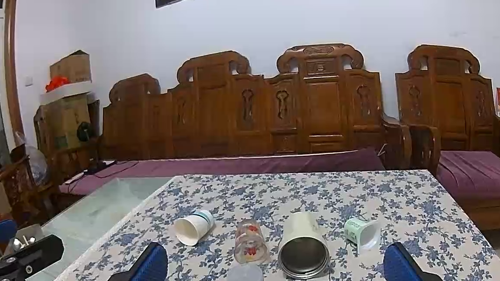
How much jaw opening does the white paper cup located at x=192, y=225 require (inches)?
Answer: About 2.5 in
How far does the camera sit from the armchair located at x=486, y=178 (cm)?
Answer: About 90.7 cm
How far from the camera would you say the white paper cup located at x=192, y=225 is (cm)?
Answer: About 57.6 cm
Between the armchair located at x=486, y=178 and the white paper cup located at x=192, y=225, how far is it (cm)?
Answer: About 116.2 cm
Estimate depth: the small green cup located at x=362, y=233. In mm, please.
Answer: About 506 mm
